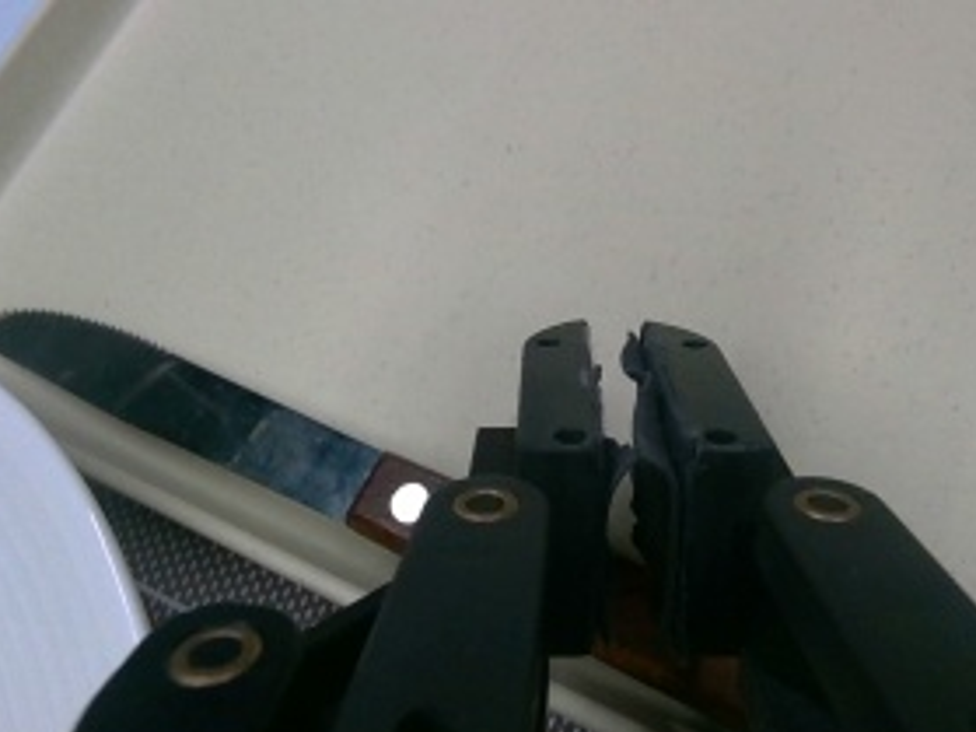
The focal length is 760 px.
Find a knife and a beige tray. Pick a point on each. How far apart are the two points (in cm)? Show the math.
Knife: pixel (159, 394), depth ~ 13.1 cm
Beige tray: pixel (956, 201), depth ~ 11.8 cm
Difference in the image plane ~ 13.5 cm
Depth difference = 13.1 - 11.8 = 1.3 cm
Straight-line distance = sqrt(difference in the image plane**2 + depth difference**2) = sqrt(13.5**2 + 1.3**2) = 13.6 cm
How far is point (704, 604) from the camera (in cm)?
8.4
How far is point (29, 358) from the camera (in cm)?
14.1
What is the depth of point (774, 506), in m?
0.076
